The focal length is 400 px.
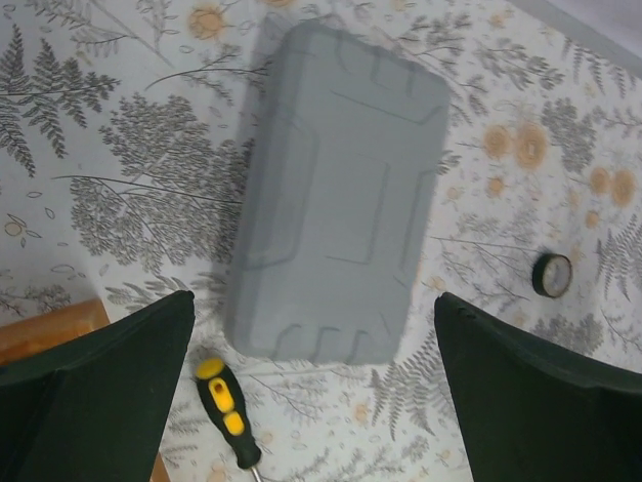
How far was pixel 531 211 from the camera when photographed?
368mm

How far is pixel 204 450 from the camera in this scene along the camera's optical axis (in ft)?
0.884

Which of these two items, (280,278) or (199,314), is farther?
(199,314)

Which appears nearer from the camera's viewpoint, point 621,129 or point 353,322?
point 353,322

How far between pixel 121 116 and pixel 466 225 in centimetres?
27.0

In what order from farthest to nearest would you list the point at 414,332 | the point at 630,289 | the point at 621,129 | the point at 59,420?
the point at 630,289 → the point at 621,129 → the point at 414,332 → the point at 59,420

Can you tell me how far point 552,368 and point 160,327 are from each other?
0.332 feet

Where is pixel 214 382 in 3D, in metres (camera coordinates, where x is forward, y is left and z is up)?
(0.243, 0.065, -0.087)

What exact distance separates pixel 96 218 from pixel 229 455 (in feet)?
0.601

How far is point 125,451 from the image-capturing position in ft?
0.316

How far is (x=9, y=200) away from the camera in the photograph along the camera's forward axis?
21.3 centimetres

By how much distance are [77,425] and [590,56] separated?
18.81 inches

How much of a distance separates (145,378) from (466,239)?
29.3cm

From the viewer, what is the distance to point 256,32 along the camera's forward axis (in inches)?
10.02

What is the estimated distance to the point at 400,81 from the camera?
242mm

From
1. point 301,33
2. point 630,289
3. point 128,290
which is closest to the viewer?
point 301,33

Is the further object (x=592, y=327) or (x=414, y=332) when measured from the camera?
(x=592, y=327)

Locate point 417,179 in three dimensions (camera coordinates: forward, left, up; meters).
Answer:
(0.255, -0.062, 0.039)

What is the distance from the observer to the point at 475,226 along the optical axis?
343 mm

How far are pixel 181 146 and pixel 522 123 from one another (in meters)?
0.290

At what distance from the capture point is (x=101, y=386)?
0.281 ft

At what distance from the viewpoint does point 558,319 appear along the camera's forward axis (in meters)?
0.400

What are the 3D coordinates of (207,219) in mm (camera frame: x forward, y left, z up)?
(255, 73, 13)
